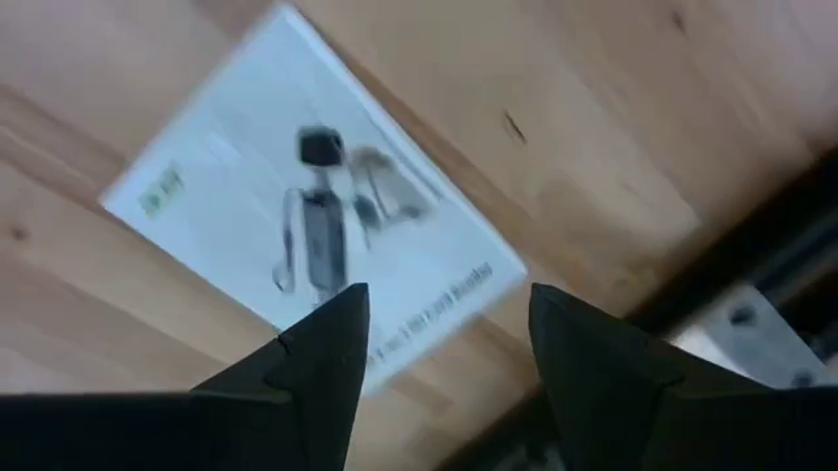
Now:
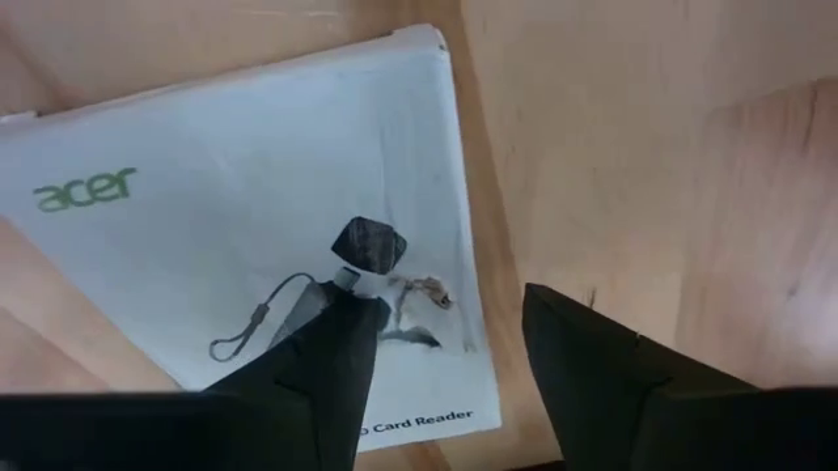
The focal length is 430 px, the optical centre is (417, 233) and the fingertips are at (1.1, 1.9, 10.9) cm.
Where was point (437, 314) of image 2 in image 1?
[399, 180]
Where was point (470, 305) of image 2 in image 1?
[411, 155]
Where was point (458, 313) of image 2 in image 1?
[407, 168]
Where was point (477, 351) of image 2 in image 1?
[446, 195]
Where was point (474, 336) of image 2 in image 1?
[436, 182]
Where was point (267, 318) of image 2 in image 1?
[294, 240]
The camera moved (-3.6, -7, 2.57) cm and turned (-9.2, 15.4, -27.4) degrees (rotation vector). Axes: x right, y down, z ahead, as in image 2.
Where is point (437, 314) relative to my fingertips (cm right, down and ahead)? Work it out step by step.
Same point in image 1: (399, 180)
Lens distortion: small
Corrected for the turn = (399, 180) rotated by (9.2, -15.4, 27.4) degrees = (327, 75)
Shift in y = 75 - 314 = -239 px
Pixels from centre = 75 - 233 = -158 px
Depth = (focal length × move down - pixels from centre × move ahead) / shift = (430 × (-7) - (-158) × 2.57) / (-239) = (-3010 - (-406.06)) / (-239) = -2603.94 / (-239) = 10.9 cm
Right of the camera = (x - centre x) × depth / focal length = (437 - 417) × 10.9 / 430 = 0.5 cm
Down from the camera = (y - centre y) × depth / focal length = (314 - 233) × 10.9 / 430 = 2.1 cm
Offset = (right, down, depth) - fingertips = (0.5, 2.1, 10.9) - (1.1, 1.9, 10.9) = (-0.6, 0.2, 0.0) cm
Between the fingers? yes
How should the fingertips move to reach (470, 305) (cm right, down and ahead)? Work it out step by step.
Same point in image 1: (411, 155)
Lens distortion: small
Corrected for the turn = (411, 155) rotated by (9.2, -15.4, 27.4) degrees = (351, 58)
Shift in y = 58 - 305 = -247 px
Pixels from centre = 58 - 233 = -175 px
Depth = (focal length × move down - pixels from centre × move ahead) / shift = (430 × (-7) - (-175) × 2.57) / (-247) = (-3010 - (-449.75)) / (-247) = -2560.25 / (-247) = 10.4 cm
Right of the camera = (x - centre x) × depth / focal length = (470 - 417) × 10.4 / 430 = 1.3 cm
Down from the camera = (y - centre y) × depth / focal length = (305 - 233) × 10.4 / 430 = 1.7 cm
Offset = (right, down, depth) - fingertips = (1.3, 1.7, 10.4) - (1.1, 1.9, 10.9) = (0.2, -0.2, -0.5) cm
Between the fingers? yes
